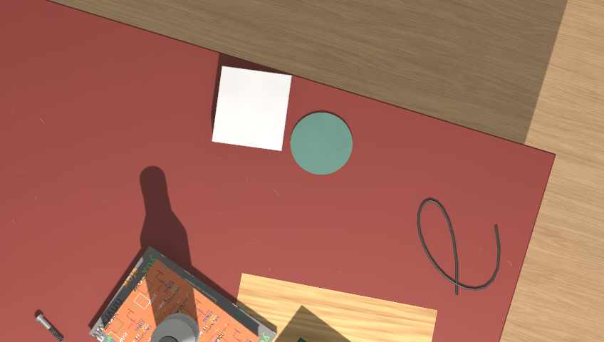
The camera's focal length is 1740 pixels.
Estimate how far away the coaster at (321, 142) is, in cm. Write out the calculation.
Real size: about 9.0 cm
Opposite edges: (321, 112), (321, 174)
Size in pixels = 174 - 112 = 62 px
Depth = focal length * real size / size in pixels = 1740 * 9.0 / 62 = 252.6 cm
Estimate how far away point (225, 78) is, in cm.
251.5
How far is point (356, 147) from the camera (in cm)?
256.0
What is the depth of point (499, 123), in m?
3.467
